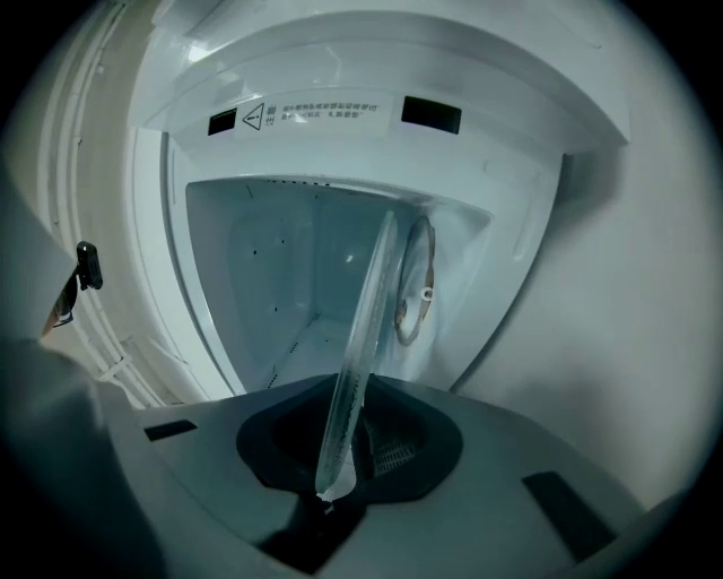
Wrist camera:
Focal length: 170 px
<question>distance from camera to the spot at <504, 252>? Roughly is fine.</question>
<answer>About 7 centimetres</answer>
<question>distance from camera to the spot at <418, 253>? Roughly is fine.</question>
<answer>About 21 centimetres</answer>
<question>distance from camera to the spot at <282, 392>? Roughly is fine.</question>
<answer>About 7 centimetres</answer>
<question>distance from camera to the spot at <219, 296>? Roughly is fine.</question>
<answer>About 13 centimetres</answer>
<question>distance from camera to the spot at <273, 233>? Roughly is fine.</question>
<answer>About 21 centimetres</answer>
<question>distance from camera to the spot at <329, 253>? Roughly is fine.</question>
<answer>About 33 centimetres</answer>
